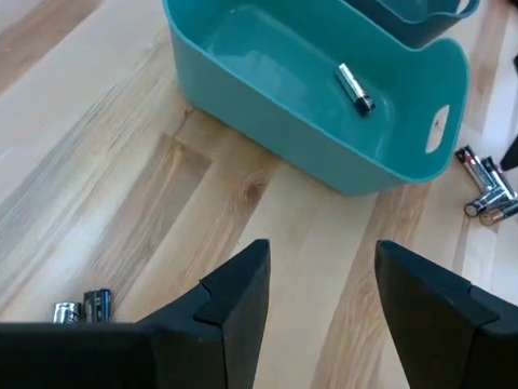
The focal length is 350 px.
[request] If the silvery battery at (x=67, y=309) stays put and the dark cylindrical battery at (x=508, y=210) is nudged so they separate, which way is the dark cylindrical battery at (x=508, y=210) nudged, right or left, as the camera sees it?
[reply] Right
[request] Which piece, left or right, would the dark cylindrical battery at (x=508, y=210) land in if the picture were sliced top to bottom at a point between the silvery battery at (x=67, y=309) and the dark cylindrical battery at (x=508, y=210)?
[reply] Right
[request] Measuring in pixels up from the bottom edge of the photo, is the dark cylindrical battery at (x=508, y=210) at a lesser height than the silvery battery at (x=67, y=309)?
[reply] No
